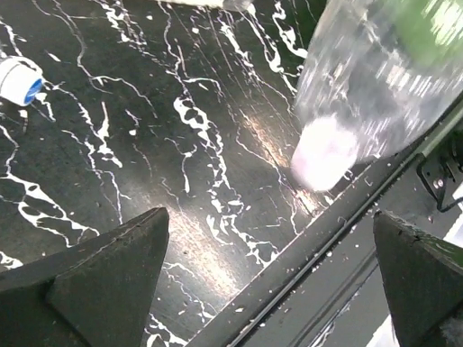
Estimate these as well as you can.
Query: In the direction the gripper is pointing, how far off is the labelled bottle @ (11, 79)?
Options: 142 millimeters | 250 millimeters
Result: 142 millimeters
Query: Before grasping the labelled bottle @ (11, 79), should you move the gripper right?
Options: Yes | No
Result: No
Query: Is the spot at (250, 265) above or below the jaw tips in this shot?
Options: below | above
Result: below
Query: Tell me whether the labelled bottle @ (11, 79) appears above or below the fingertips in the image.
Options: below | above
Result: above
